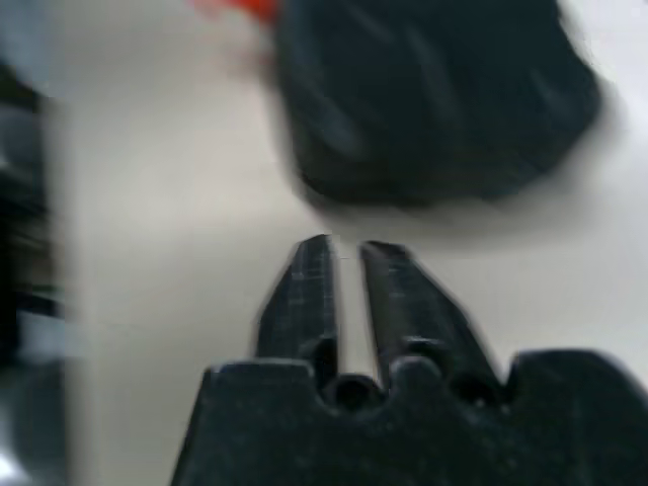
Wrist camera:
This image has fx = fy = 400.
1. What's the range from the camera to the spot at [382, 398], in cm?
6.1 cm.
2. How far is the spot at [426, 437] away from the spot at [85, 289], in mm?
170 mm.
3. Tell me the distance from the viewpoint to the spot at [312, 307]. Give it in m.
0.069 m.
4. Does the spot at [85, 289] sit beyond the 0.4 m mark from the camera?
No.
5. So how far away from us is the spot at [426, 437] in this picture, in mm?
51 mm.
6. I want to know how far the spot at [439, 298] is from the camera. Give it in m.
0.078 m.
